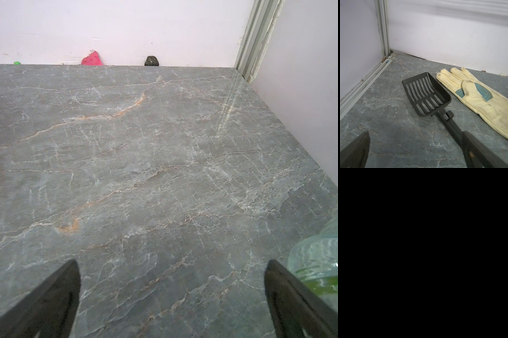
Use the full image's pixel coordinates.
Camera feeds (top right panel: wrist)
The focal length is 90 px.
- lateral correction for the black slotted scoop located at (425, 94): right
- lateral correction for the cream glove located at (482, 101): right
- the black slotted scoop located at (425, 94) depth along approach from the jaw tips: 16.9 cm
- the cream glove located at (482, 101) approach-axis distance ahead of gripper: 14.4 cm
